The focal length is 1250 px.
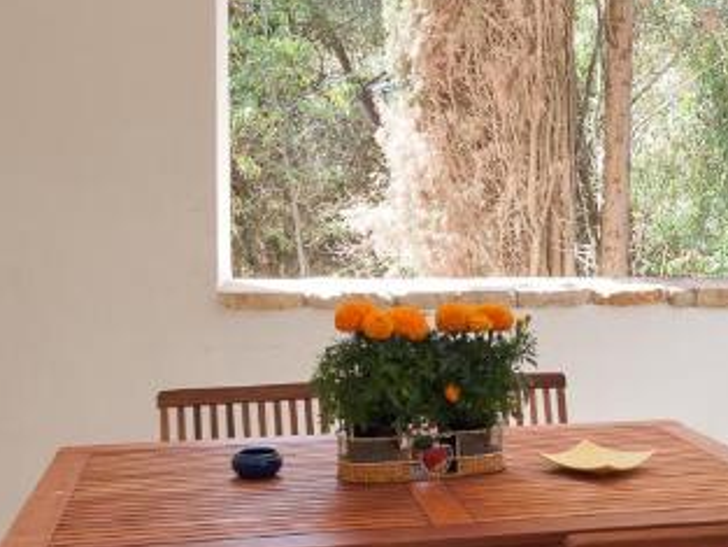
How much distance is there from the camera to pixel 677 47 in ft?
26.6

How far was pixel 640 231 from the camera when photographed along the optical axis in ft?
27.5

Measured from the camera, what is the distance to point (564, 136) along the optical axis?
665 cm

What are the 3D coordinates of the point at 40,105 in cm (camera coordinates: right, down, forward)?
(-100, -52, 404)

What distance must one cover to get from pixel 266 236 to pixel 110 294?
5.34 metres

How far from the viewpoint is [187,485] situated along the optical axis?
2.44 m

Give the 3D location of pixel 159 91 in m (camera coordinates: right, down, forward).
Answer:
(-0.64, -0.57, 4.06)

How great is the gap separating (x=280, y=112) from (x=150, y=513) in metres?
7.25

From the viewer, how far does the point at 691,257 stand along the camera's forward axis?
8296 millimetres

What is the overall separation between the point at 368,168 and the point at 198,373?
5.38 m

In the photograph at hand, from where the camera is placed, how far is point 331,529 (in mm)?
2065

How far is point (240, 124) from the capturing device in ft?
30.5

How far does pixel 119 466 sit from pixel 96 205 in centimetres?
159

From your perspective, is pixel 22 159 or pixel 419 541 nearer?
pixel 419 541

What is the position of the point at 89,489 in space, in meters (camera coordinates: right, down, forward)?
(-0.51, 0.41, 2.43)

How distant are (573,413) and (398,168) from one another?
8.68 feet

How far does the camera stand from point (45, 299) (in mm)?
4055

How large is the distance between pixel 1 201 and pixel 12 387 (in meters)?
0.58

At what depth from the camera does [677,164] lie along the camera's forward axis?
27.0 ft
